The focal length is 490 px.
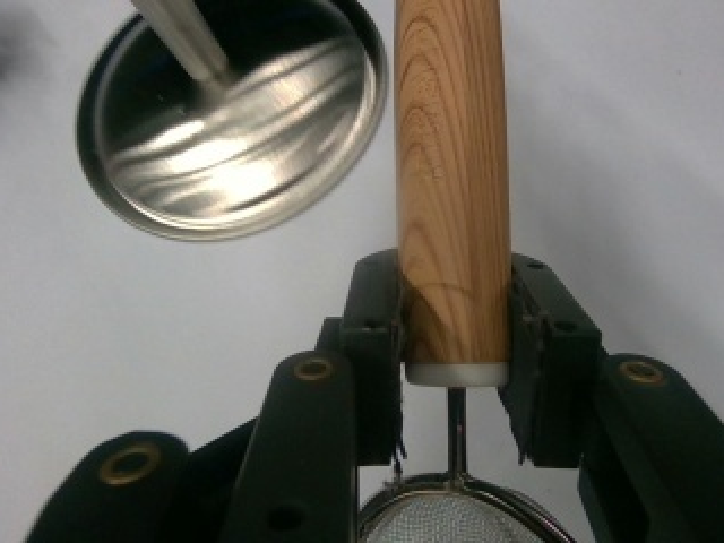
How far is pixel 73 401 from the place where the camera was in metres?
0.201

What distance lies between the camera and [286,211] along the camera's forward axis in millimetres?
205

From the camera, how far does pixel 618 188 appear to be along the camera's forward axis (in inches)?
7.18

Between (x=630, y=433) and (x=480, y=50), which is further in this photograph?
(x=480, y=50)

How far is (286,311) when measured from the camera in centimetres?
19.4

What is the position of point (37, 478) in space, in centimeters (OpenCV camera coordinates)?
(-12.2, 7.8, 19.4)

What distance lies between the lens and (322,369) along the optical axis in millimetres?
74

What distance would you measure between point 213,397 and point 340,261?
0.070 m

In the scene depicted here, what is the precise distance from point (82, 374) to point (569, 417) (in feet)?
0.635

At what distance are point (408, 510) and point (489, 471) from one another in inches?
3.35

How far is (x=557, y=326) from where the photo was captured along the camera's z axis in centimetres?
7.4

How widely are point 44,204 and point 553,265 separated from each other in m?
0.223

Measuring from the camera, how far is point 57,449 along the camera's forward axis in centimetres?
19.6

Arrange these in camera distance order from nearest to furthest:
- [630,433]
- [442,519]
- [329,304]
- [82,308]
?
1. [630,433]
2. [442,519]
3. [329,304]
4. [82,308]

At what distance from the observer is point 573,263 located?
0.178m

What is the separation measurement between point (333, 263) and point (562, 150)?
0.335 feet

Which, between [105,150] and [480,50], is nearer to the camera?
[480,50]

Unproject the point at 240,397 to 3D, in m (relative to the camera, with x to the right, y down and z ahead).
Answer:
(-0.045, 0.047, 0.188)

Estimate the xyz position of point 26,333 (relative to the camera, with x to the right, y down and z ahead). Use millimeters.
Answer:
(-139, 26, 214)

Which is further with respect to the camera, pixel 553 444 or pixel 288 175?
pixel 288 175

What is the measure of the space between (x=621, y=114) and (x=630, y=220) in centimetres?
4.7

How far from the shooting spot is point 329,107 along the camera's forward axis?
214 mm

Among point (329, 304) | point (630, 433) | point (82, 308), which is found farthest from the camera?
point (82, 308)
